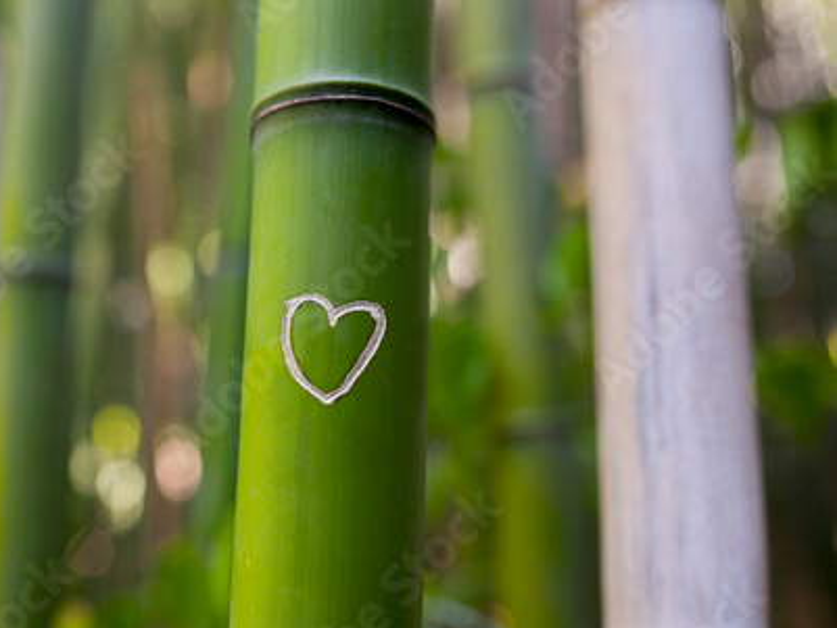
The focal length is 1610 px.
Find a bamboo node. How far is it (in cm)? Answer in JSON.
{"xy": [345, 97], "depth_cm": 92.5}
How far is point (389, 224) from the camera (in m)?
0.937
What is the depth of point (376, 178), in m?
0.930
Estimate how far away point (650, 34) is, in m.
1.213
